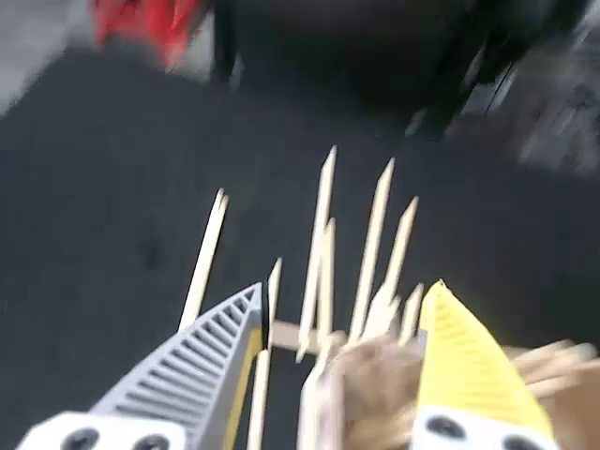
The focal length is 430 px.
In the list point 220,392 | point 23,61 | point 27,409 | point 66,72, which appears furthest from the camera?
point 23,61

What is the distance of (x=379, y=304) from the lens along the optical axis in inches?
13.88

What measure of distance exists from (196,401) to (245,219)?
305 millimetres

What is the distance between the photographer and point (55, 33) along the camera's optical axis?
1.551m

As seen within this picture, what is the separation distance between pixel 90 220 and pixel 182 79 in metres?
0.181

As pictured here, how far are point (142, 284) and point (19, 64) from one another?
1.511 meters

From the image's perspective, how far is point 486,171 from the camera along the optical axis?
0.407 metres

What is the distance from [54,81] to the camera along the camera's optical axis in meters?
0.460

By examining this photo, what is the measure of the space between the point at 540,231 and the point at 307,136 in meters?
0.230

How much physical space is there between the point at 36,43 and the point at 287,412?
1.699m

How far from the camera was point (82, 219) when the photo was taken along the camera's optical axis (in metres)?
0.387

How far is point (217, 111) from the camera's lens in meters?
0.442

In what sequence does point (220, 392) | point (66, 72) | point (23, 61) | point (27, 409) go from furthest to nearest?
1. point (23, 61)
2. point (66, 72)
3. point (27, 409)
4. point (220, 392)

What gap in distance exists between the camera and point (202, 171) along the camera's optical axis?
40.9cm

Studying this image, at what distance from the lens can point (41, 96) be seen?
451mm

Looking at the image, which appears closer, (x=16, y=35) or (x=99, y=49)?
(x=99, y=49)

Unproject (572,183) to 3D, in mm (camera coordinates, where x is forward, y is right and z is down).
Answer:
(401, 265, -34)

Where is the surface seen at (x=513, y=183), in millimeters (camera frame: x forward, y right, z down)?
(401, 209, -34)

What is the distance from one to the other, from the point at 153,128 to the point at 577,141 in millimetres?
1317

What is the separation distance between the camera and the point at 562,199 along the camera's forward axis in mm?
394

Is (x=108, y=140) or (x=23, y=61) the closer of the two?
(x=108, y=140)

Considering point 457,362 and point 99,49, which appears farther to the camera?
point 99,49

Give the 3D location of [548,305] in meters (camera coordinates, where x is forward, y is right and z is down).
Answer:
(0.351, 0.213, 0.070)
